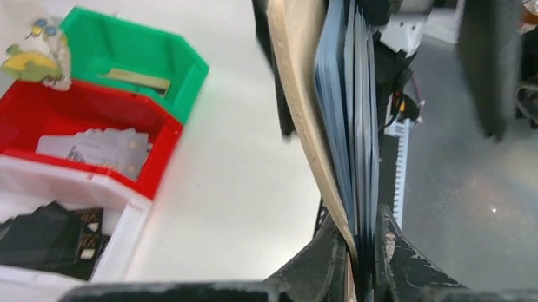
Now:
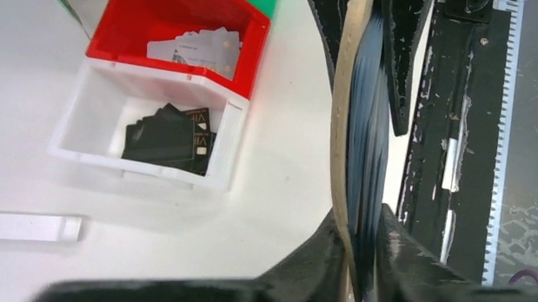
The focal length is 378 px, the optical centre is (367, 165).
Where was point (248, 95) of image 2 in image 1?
[152, 196]
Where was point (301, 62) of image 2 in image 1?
[210, 167]
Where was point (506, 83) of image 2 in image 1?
[396, 196]
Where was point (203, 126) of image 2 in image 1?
[94, 227]
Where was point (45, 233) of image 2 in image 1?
out of view
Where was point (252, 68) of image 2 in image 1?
[159, 170]
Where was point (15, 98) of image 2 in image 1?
out of view
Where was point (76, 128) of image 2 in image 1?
out of view
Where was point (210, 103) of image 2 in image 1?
[107, 203]
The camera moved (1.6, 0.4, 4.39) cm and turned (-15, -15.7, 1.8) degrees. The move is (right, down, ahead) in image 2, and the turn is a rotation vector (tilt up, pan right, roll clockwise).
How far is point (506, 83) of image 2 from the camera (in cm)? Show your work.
Match in image 1: (396, 196)
Lens distortion: small
With the camera's turn undone = (396, 196) rotated by (15, 15.7, -1.8) degrees = (506, 92)
Disparity in y = 92 − 83 = 9 px, too small to triangulate
Depth ≈ 52.7 cm
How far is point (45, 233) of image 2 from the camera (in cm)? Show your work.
Match in image 1: out of view, so can't triangulate
Depth ≈ 42.6 cm
